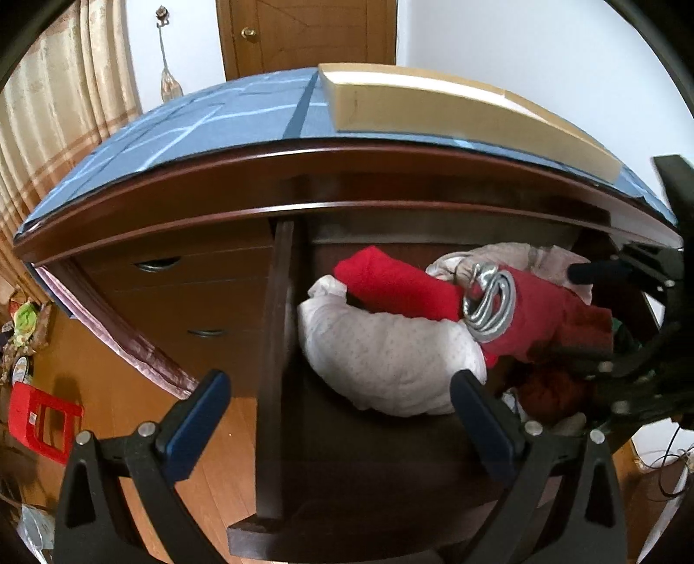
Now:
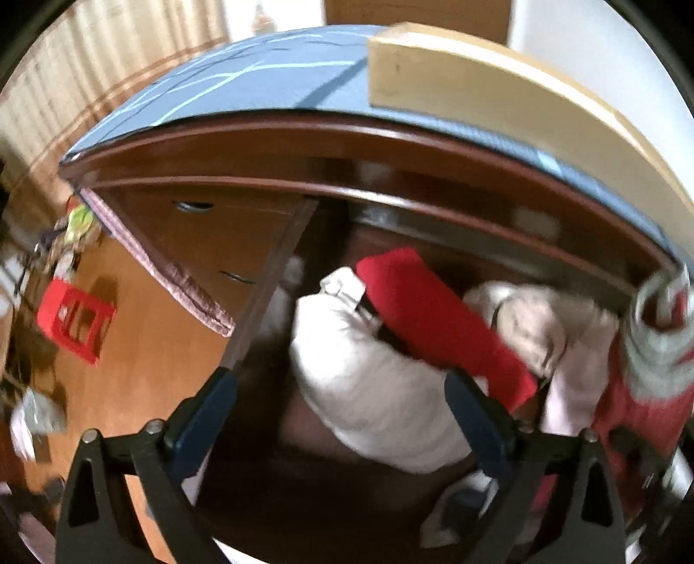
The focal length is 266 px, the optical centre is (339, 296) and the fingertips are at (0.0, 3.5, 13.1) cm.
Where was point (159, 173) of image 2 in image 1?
[135, 226]
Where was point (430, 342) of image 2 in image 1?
[414, 308]
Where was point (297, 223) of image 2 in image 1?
[283, 240]
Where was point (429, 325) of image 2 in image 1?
[409, 296]
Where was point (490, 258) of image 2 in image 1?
[433, 241]
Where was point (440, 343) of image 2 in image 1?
[422, 306]
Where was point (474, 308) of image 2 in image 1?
[437, 276]
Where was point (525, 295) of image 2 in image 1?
[472, 254]
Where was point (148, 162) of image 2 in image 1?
[124, 215]
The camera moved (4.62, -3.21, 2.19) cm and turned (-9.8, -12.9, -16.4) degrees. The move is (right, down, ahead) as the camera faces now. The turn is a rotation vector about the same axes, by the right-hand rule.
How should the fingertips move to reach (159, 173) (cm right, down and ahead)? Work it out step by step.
In image 1: (135, 226)
Lens distortion: noticeable, but triangulation still works here
Corrected for the turn = (135, 226) rotated by (9.8, 12.9, 16.4) degrees = (237, 142)
Parallax in x = 237 - 159 = 78 px
Pixels from centre = 237 - 339 = -102 px
Depth = (focal length * move right - pixels from centre * move ahead) / parallax = (266 * 4.62 - (-102) * 2.19) / 78 = (1228.92 - (-223.38)) / 78 = 1452.3 / 78 = 18.6 cm
Right of the camera ≈ -16.9 cm
Down from the camera ≈ -11.5 cm
Offset = (right, down, depth) - fingertips = (-16.9, -11.5, 18.6) - (0.0, 3.5, 13.1) = (-16.9, -15.0, 5.5) cm
Between the fingers? no
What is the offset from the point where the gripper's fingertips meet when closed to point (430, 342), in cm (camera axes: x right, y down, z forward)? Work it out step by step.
In image 1: (414, 308)
Lens distortion: small
Corrected for the turn = (414, 308) rotated by (9.8, 12.9, 16.4) degrees = (483, 294)
Parallax in x = 483 - 430 = 53 px
Pixels from centre = 483 - 339 = 144 px
Depth = (focal length * move right - pixels from centre * move ahead) / parallax = (266 * 4.62 - 144 * 2.19) / 53 = (1228.92 - 315.36) / 53 = 913.56 / 53 = 17.2 cm
Right of the camera ≈ 6.2 cm
Down from the camera ≈ 3.2 cm
Offset = (right, down, depth) - fingertips = (6.2, 3.2, 17.2) - (0.0, 3.5, 13.1) = (6.2, -0.3, 4.1) cm
Between the fingers? no
